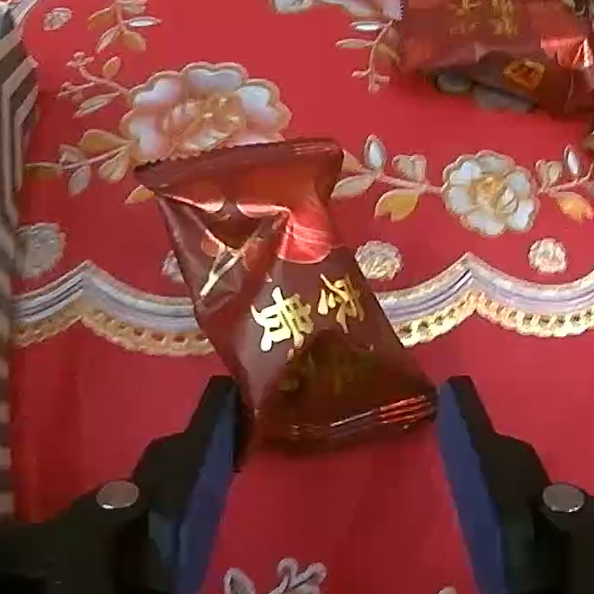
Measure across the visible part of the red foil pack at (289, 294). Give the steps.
True size ≈ 7.1 cm
Endpoints: (233, 147), (346, 441)
Size in the image = √((346 - 233)² + (441 - 147)²) = 315 px
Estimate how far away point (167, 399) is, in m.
0.125
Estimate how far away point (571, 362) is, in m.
0.142
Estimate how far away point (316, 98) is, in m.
0.165
